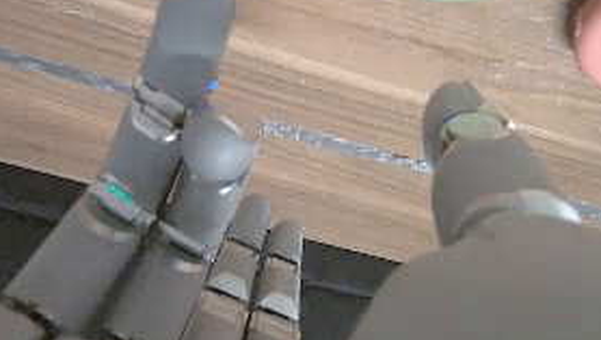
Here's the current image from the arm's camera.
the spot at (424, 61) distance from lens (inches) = 10
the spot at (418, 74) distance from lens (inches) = 11
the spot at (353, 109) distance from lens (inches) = 12
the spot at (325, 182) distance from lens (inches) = 17
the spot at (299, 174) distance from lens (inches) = 16
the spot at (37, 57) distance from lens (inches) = 12
